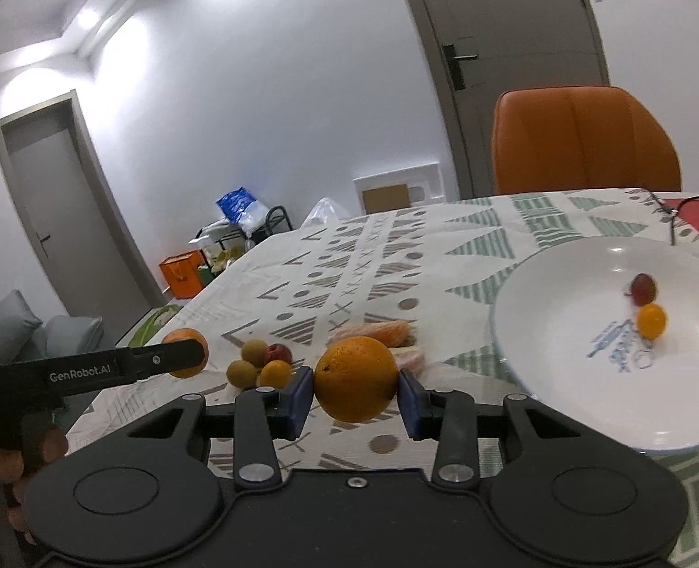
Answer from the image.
[request] Is the camera closer to point (289, 130) than to point (156, 242)?
[reply] Yes
[request] i need the depth for point (110, 168)
In m, please. Roughly is fine.
[reply] 2.1
[request] Depth of point (144, 315) from the viewer, in m? Roughly is fine.
[reply] 2.5
[request] closest to cam between point (66, 237) and point (479, 367)?
[reply] point (479, 367)
